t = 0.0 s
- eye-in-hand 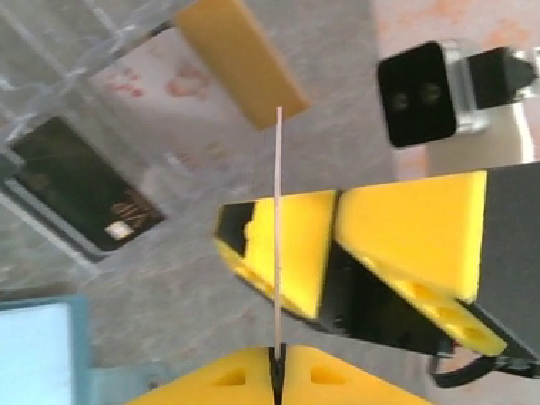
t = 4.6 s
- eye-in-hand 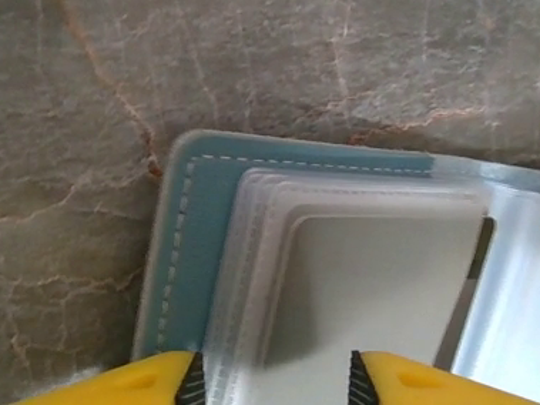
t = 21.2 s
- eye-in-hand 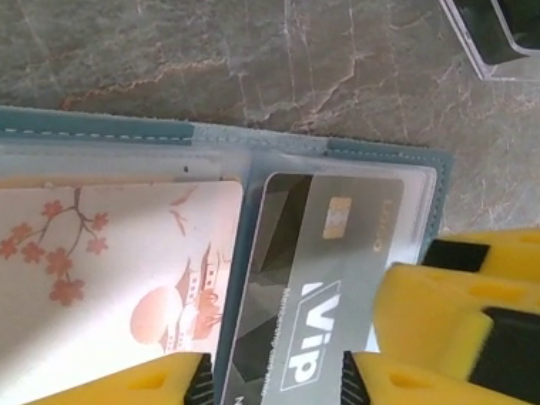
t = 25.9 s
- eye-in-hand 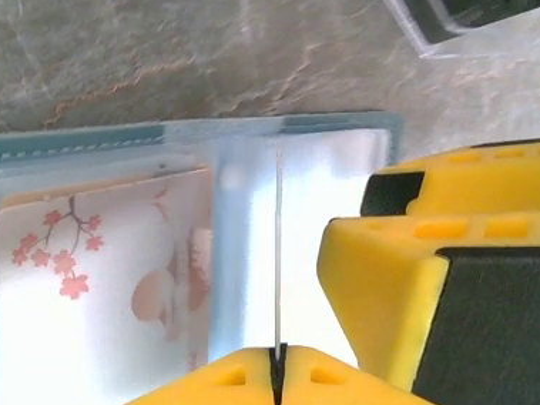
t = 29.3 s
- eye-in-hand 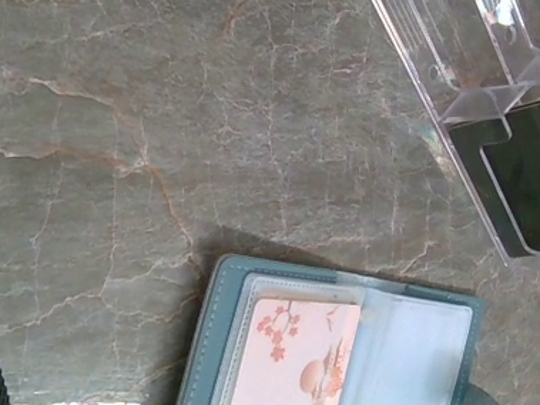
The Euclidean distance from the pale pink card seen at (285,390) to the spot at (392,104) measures twelve centimetres.
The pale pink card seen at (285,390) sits twenty-one centimetres from the camera.
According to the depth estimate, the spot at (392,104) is twenty-three centimetres from the camera.
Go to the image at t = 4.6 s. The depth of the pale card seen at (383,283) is ten centimetres.
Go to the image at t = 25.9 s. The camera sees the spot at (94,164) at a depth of eleven centimetres.
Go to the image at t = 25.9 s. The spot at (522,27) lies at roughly twenty-six centimetres from the camera.
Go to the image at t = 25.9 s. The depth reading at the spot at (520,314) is nine centimetres.
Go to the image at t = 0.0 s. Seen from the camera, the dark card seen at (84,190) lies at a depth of twenty-nine centimetres.
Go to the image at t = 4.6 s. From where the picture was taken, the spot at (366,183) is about ten centimetres away.
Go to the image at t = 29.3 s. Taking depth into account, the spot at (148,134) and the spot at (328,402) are twelve centimetres apart.
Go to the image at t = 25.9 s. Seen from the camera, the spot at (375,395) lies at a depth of seven centimetres.
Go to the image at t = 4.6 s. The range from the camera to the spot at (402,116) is eleven centimetres.
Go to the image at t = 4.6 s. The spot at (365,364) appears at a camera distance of nine centimetres.
